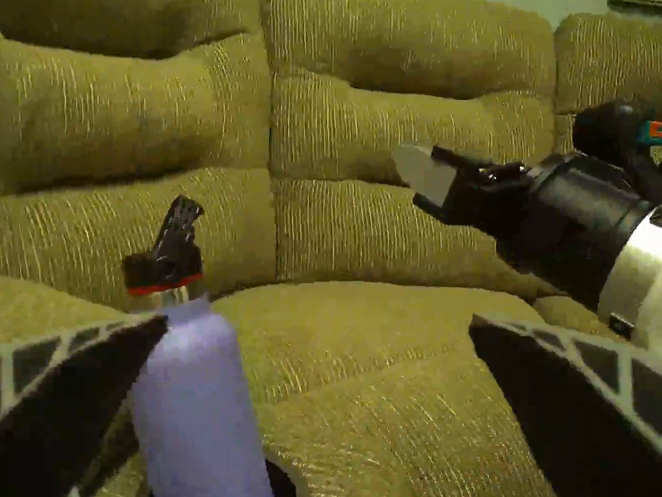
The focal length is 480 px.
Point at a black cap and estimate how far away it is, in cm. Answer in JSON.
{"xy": [174, 262], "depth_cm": 27.4}
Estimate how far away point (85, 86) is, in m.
0.640
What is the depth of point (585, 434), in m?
0.074
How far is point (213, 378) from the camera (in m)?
0.270
